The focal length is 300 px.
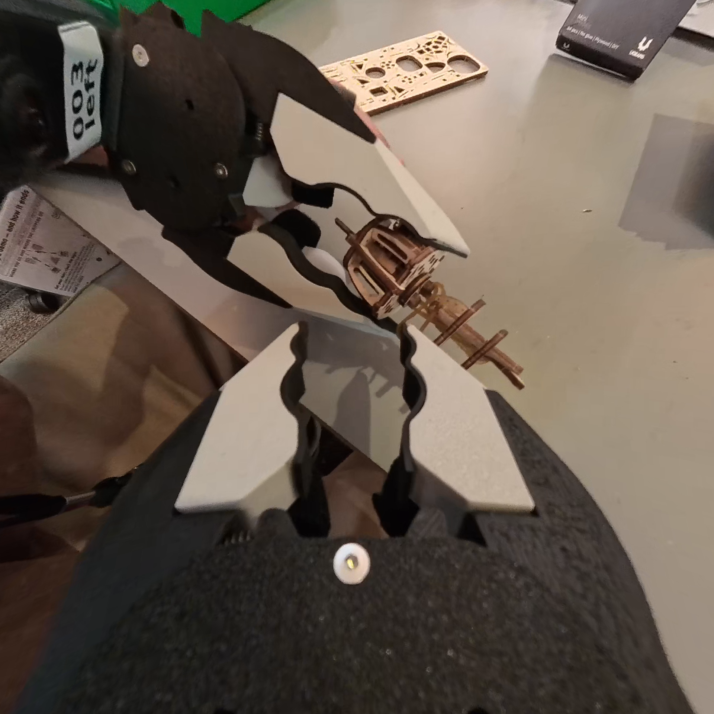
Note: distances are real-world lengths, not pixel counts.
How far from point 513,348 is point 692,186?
0.237 metres

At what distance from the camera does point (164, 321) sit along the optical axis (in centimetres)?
28.6

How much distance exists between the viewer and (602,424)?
184 millimetres

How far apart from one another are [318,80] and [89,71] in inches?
3.12

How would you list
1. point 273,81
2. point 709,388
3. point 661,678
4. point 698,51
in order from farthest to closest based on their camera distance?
point 698,51 → point 709,388 → point 273,81 → point 661,678

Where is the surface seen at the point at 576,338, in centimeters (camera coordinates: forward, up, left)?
(20.6, 1.2, -15.1)

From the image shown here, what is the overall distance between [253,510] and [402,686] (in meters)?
0.039

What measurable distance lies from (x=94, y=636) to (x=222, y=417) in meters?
0.046

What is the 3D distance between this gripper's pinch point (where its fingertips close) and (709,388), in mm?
234

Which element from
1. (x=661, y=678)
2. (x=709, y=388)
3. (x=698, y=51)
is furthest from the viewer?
(x=698, y=51)

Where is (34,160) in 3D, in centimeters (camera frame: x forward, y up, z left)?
(8.8, 5.8, 9.5)

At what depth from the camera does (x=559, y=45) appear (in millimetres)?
324

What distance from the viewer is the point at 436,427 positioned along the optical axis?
0.080 metres

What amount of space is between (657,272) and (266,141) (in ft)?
0.933

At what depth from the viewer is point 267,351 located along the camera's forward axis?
4.34 inches

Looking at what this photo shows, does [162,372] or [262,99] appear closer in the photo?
[262,99]

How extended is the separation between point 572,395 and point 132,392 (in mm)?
339

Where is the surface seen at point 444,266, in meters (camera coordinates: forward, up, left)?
(0.227, 0.068, -0.067)

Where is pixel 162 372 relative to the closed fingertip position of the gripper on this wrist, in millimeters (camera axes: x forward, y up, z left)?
(124, -29, 178)

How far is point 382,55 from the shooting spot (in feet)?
1.054

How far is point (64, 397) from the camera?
243 mm

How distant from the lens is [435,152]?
0.273 metres

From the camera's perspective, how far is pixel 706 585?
154 millimetres

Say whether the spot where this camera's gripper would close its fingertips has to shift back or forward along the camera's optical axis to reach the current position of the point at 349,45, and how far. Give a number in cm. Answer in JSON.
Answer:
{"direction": "forward", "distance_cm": 18.3}

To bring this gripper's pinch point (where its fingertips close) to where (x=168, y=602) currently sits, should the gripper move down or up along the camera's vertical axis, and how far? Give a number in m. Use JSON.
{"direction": "down", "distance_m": 0.052}

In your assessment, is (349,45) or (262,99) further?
(349,45)

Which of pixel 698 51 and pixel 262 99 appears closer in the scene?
pixel 262 99
